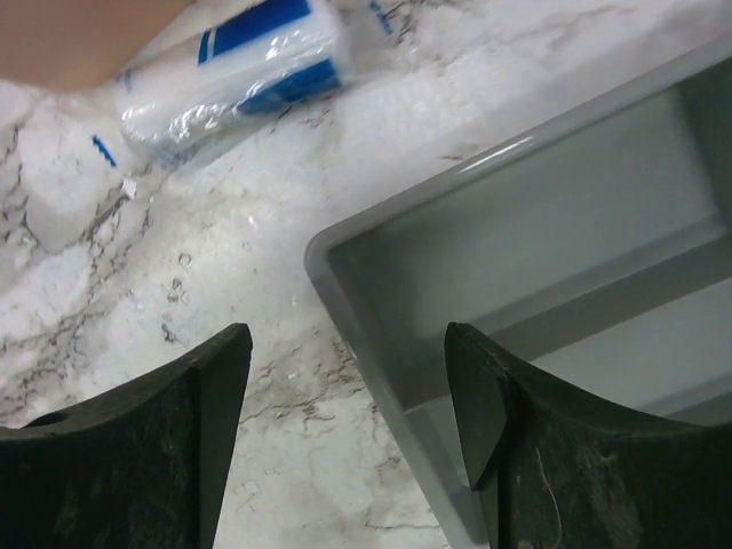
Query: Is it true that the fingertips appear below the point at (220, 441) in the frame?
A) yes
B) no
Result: B
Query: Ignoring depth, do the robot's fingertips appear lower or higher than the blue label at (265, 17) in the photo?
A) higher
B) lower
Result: B
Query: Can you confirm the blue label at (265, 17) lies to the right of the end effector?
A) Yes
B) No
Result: B
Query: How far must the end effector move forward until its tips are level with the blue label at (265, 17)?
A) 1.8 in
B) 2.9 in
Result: B
